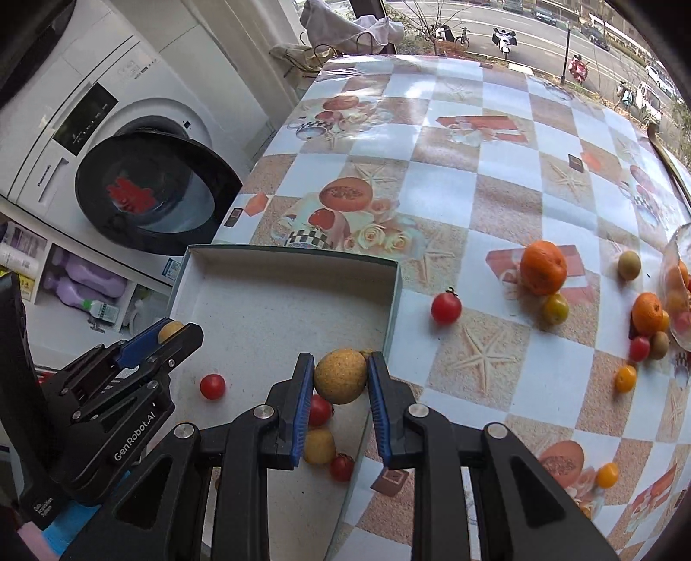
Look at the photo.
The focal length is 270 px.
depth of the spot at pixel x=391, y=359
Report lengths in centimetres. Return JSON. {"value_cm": 18.2}
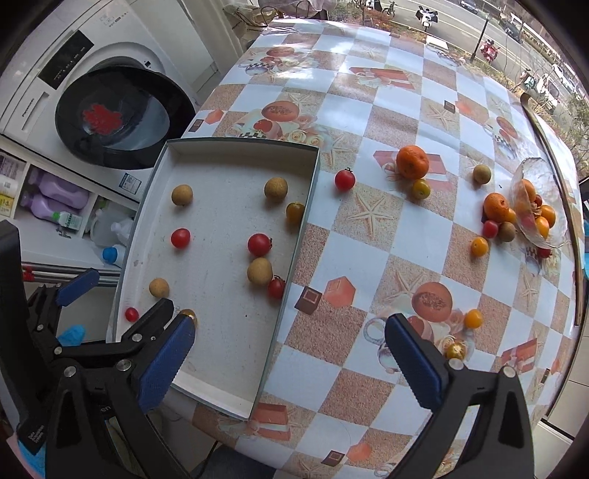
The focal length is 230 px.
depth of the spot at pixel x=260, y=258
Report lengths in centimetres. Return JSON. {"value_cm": 21.9}
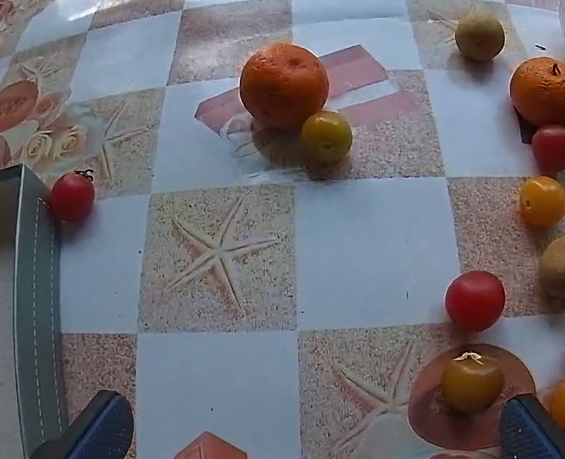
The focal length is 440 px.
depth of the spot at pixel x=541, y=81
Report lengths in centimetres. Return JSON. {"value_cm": 16.6}
